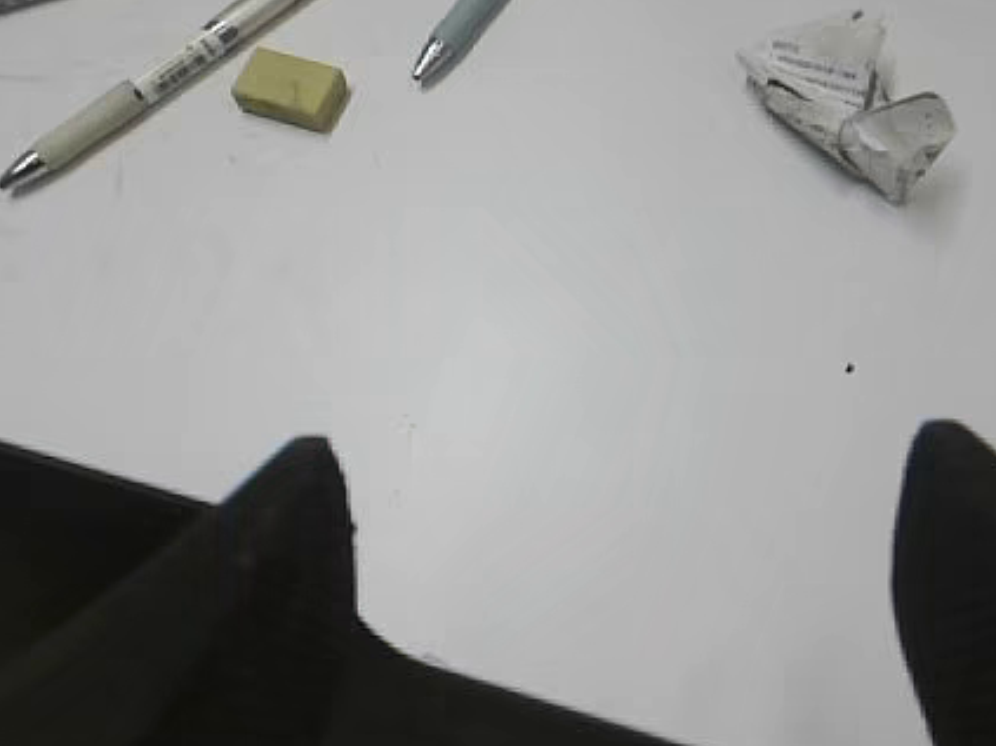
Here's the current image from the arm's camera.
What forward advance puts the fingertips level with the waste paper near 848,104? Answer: 26.9 cm
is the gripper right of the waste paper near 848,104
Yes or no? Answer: no
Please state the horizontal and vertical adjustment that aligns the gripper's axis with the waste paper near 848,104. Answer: right by 7.8 cm, down by 3.3 cm
